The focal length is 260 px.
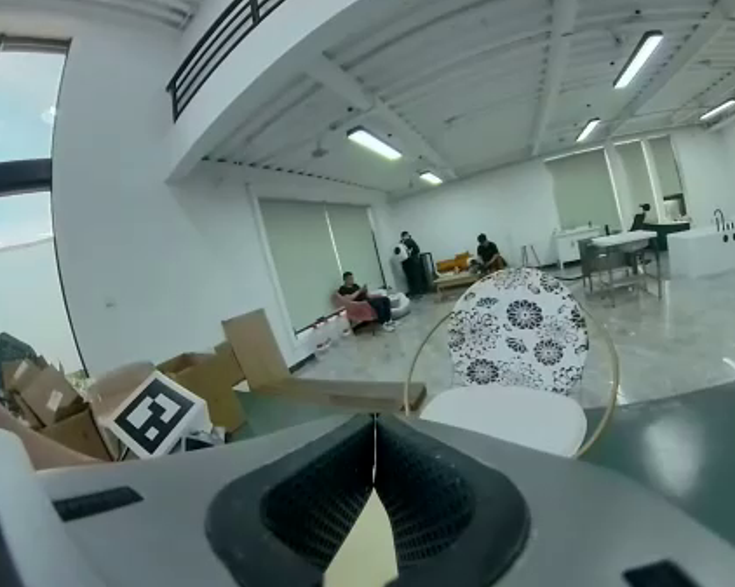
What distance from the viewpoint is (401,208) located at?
5.789 metres

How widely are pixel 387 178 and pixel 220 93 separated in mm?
4006

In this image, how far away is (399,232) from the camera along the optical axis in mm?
5887

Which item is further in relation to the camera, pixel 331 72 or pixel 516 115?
pixel 516 115

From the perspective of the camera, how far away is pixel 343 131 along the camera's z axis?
298.5cm

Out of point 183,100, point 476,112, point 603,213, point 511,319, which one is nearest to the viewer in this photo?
point 511,319

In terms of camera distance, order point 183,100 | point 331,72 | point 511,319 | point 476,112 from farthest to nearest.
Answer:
point 476,112 → point 183,100 → point 331,72 → point 511,319

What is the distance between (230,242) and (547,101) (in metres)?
4.449

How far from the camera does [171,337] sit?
2324 mm

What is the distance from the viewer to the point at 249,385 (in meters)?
2.746

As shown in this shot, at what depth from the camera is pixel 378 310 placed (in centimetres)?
433.2

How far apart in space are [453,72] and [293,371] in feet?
13.417

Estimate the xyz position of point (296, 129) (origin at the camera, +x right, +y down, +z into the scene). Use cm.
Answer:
(-81.9, -187.7, 268.3)

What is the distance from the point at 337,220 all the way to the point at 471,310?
14.169 ft

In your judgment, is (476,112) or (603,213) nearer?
(476,112)

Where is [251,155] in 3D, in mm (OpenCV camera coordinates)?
(-1477, -1737, 2962)

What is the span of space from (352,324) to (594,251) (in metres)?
3.808

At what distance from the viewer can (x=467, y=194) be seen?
5.245 m

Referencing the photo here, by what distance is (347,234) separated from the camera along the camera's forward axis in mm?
4952

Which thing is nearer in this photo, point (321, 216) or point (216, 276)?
point (216, 276)

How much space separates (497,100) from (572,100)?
1.323m

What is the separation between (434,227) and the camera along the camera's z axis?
18.353 feet

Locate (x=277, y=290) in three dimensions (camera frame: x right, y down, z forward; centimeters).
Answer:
(-121.1, -4.4, 346.1)
